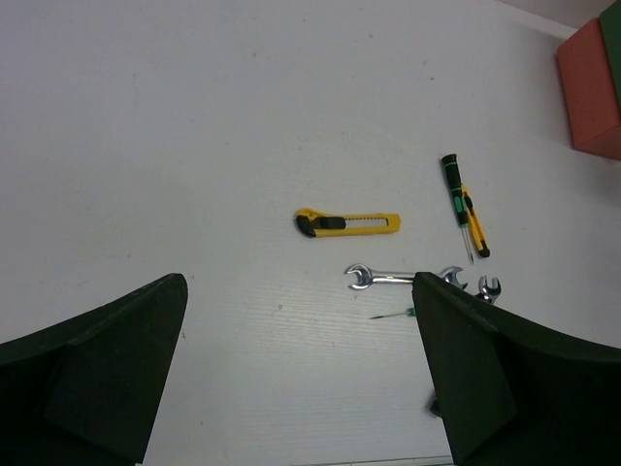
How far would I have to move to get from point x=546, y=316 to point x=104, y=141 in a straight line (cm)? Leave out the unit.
55.4
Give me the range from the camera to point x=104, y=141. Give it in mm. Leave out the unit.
373
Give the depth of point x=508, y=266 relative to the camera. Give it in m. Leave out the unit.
0.485
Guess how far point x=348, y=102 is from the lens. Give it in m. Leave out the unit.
0.481
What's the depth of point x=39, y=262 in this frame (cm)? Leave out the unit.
32.6
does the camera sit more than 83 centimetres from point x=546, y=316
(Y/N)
N
